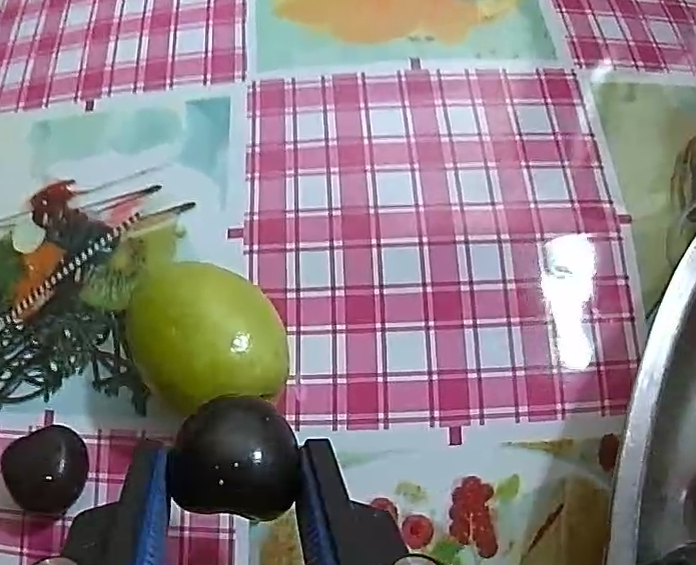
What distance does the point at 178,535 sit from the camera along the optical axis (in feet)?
0.529

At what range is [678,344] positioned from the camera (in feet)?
0.476

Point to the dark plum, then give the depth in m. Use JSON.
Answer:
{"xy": [236, 459], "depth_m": 0.107}

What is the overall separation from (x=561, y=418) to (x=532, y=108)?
0.351 feet

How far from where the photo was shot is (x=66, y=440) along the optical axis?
0.515ft

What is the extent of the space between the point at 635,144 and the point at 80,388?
208 mm

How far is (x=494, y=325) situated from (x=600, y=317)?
0.035m

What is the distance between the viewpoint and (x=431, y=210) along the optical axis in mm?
195

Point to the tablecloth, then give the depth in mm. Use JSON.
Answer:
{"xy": [430, 174], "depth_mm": 200}

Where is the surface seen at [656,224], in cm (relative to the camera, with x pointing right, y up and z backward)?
(10.6, 2.0, -19.1)

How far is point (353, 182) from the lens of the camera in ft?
0.653

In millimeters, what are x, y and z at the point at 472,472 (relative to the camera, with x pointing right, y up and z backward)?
(36, -53, -166)

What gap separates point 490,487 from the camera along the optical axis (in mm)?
164

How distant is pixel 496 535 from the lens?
0.523 feet

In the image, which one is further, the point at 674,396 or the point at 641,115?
the point at 641,115

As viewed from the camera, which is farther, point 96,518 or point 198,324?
point 198,324

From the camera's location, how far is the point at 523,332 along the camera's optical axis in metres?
0.180

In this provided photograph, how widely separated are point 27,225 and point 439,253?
0.472 feet

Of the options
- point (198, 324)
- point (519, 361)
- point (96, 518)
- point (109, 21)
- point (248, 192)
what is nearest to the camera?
point (96, 518)
